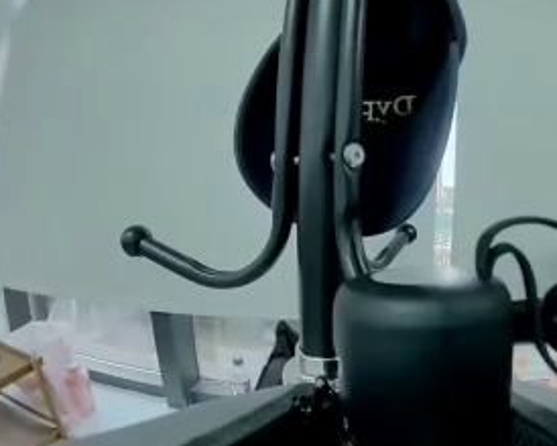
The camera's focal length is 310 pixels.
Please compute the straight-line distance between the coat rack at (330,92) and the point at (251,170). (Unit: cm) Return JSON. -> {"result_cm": 7.2}
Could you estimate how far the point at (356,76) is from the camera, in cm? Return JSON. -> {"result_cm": 14.8}
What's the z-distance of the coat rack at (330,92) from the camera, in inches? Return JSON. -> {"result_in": 6.0}
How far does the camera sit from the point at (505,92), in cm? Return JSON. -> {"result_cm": 62.8}
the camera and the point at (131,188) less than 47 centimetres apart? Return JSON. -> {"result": false}
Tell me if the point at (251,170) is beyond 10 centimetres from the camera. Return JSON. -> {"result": true}
